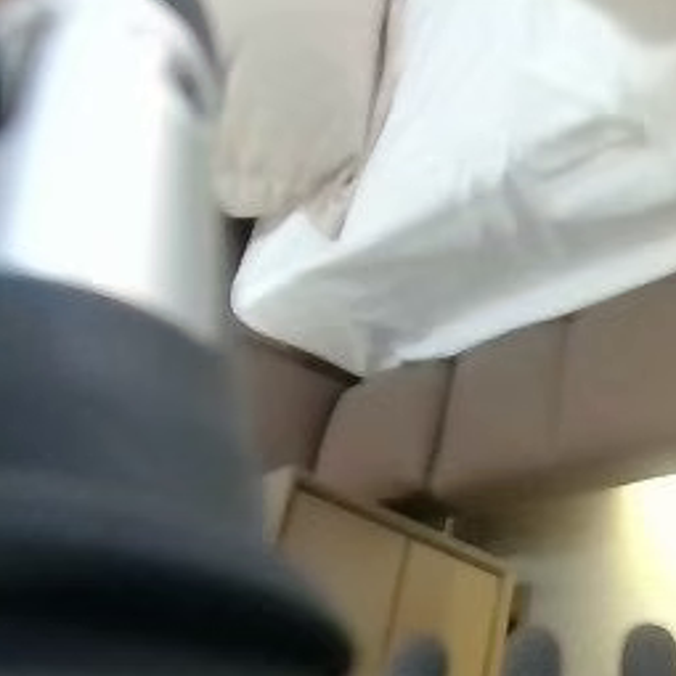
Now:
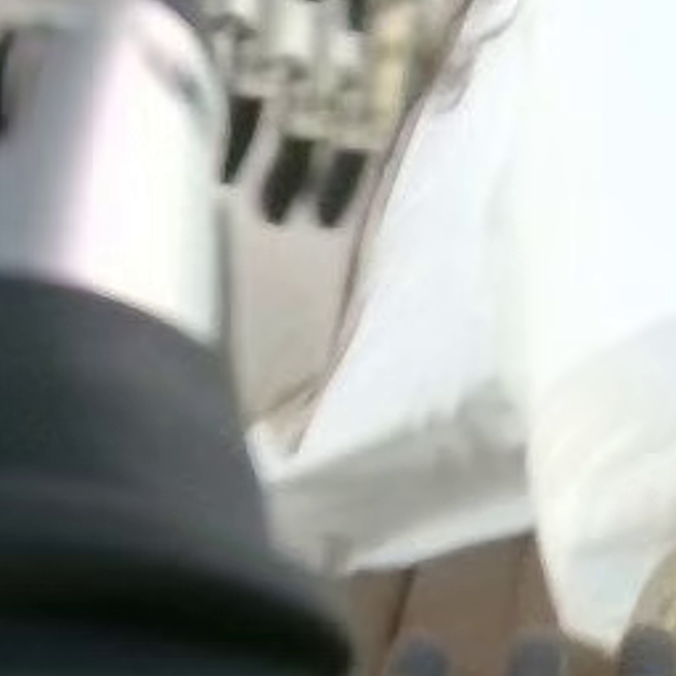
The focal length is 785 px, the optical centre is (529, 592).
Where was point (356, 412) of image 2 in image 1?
[397, 189]
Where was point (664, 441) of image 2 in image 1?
out of view
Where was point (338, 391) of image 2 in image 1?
[378, 167]
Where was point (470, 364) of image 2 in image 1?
[516, 125]
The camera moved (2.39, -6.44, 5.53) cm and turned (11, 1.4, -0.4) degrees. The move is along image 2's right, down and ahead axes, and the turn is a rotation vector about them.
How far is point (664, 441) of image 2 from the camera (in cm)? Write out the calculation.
In image 1: out of view, so can't triangulate
Depth by eye: about 39.3 cm
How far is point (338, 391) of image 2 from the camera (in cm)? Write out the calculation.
In image 1: (378, 167)
Lens distortion: small
With the camera's turn undone = (378, 167) rotated by (-11, -1.4, 0.4) degrees = (373, 343)
Parallax in y = 343 - 391 = -48 px
Pixels from centre = 343 - 592 = -249 px
Depth = (focal length * move down - pixels from centre * move ahead) / parallax = (785 * (-6.44) - (-249) * 5.53) / (-48) = (-5055.4 - (-1376.97)) / (-48) = -3678.43 / (-48) = 76.6 cm
